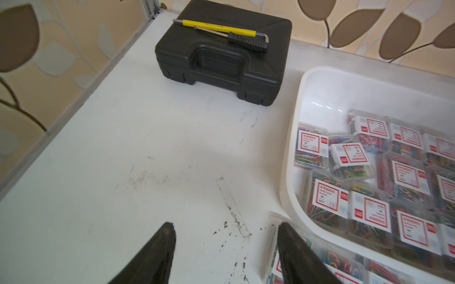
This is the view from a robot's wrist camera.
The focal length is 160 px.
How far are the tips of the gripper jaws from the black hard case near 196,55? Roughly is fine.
That's about 28 cm.
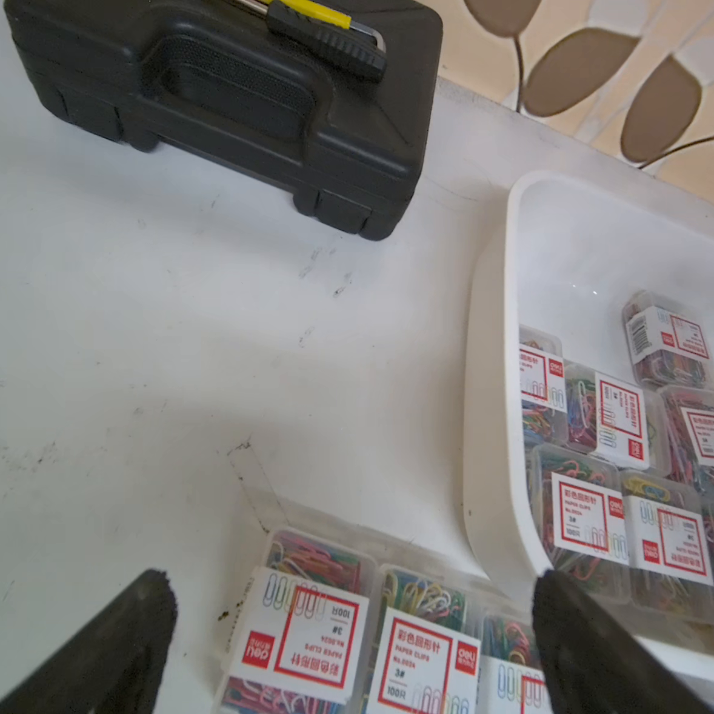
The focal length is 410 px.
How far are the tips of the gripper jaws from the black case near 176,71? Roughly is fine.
That's about 28 cm.
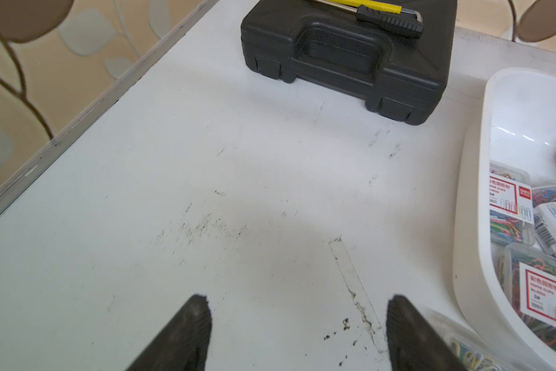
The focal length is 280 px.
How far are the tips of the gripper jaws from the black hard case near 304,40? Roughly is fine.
That's about 28 cm.
